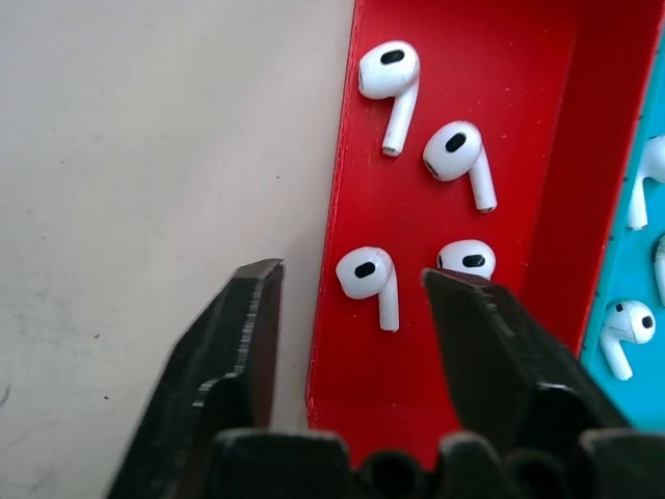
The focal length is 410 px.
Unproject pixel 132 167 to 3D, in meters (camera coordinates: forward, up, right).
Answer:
(0.120, 0.024, -0.057)

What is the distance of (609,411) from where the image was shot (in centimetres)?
6.2

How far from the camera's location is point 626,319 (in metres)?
0.135

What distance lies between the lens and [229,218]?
12.6cm

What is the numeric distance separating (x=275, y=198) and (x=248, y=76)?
0.036 metres

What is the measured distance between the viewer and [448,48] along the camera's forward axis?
0.121 meters

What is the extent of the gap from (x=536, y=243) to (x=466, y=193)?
0.097 ft

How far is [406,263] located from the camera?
5.17 inches

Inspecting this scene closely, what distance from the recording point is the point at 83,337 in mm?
125

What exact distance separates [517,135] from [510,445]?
99 millimetres

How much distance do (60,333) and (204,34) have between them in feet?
0.321

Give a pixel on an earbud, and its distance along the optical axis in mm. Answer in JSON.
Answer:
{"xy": [368, 279], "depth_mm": 123}

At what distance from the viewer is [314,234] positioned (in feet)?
0.424

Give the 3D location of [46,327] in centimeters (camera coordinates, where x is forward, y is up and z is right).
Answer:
(12.2, -2.4, -8.4)

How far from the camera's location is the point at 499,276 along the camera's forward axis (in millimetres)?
138
